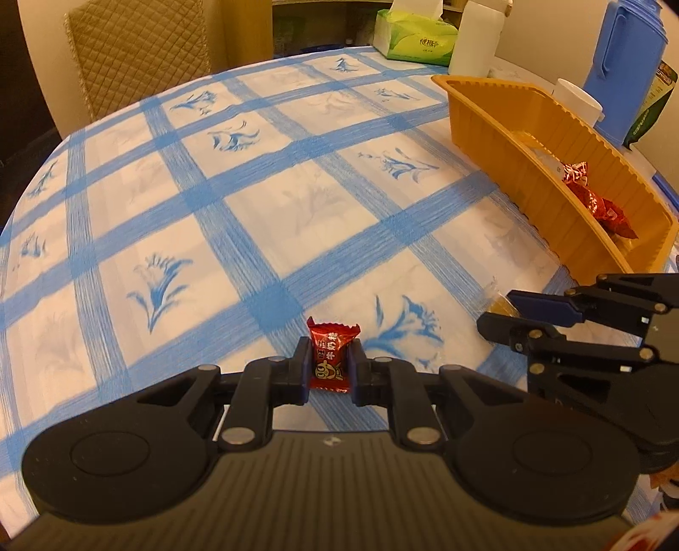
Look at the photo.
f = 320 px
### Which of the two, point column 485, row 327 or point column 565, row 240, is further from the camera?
Point column 565, row 240

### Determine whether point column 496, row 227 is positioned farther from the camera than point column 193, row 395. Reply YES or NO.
YES

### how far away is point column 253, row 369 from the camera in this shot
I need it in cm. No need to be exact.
9 cm

